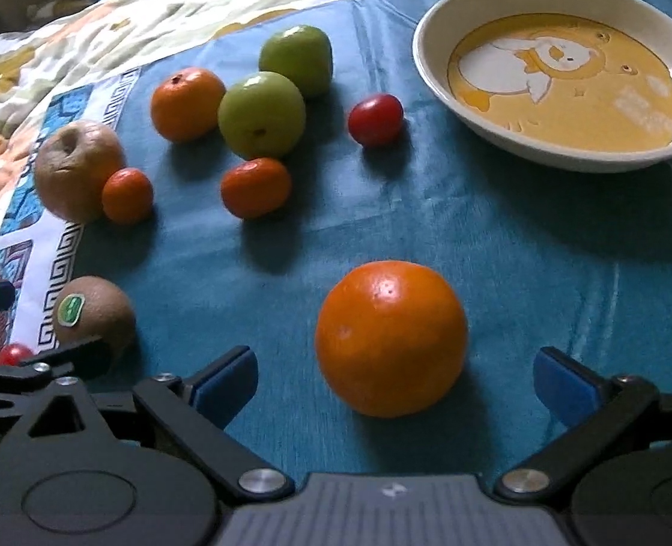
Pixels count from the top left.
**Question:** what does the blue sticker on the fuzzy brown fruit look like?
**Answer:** the sticker on the brown fruit is actually green, not blue.

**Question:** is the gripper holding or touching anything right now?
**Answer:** no, it looks open and empty

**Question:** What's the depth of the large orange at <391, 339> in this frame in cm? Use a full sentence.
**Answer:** The large orange at <391, 339> is at a depth of 14.9 cm.

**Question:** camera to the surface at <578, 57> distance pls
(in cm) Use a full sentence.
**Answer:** Relative to the camera, the surface at <578, 57> sits at a depth of 24.7 cm.

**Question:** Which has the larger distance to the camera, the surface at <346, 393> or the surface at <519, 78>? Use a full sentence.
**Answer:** As for the surface at <346, 393> and the surface at <519, 78>, the farther away is the surface at <519, 78>.

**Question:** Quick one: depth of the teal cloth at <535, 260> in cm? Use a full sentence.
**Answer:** From the viewpoint of this photo, the teal cloth at <535, 260> is 19.7 cm away.

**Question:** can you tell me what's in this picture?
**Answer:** a black gripper is open over a blue-green cloth scattered with different fruits, with a pale bowl at the top right.

